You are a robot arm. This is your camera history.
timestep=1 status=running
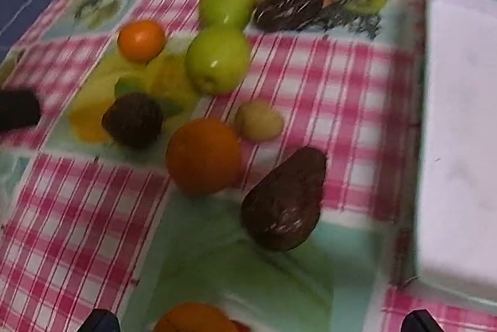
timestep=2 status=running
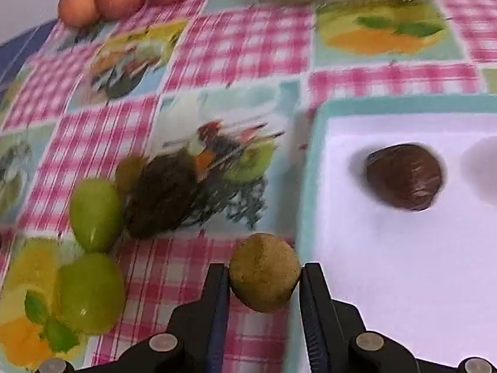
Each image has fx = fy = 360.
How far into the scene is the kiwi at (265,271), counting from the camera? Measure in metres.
About 0.106 meters.
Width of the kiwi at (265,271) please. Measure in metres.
About 0.022 meters.
